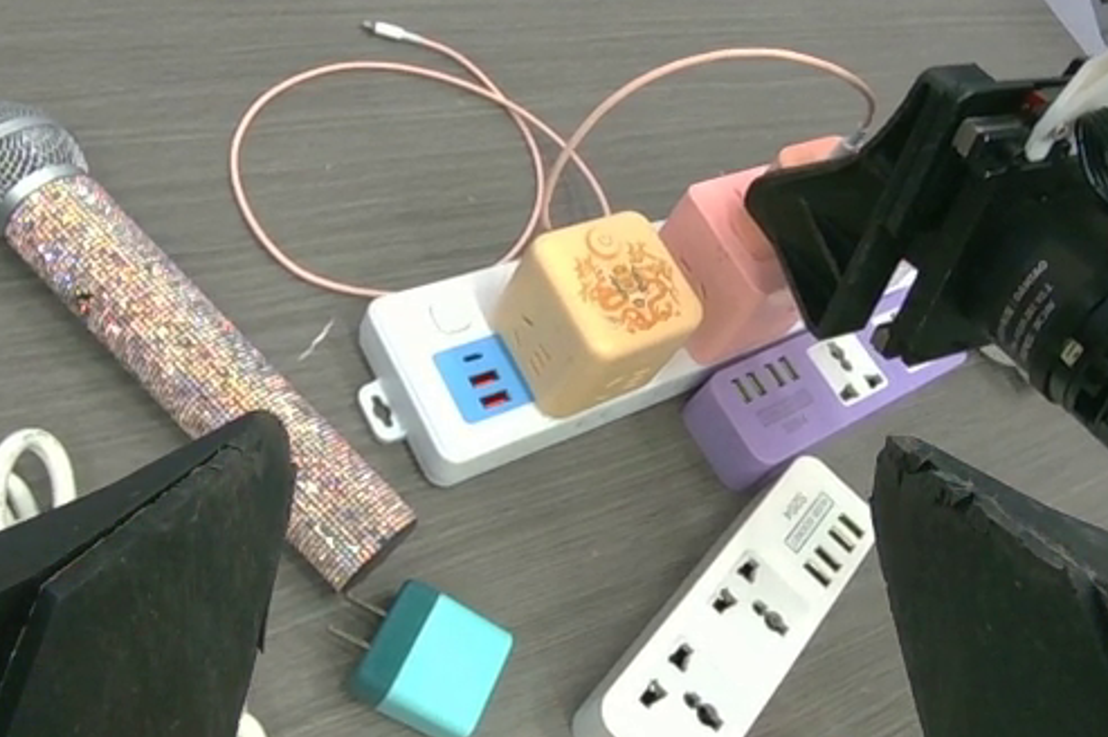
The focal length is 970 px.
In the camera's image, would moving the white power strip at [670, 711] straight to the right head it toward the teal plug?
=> No.
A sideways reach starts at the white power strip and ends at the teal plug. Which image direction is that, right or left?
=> Left.
